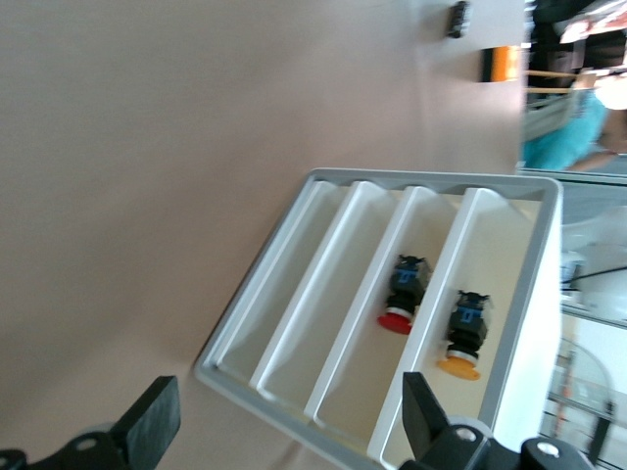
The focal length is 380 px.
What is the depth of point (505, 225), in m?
0.357
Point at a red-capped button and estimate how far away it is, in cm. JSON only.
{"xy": [404, 295], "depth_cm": 38.2}
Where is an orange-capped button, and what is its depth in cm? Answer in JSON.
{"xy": [465, 334], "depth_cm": 32.0}
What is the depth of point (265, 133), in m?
0.426
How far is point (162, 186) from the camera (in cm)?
34.0
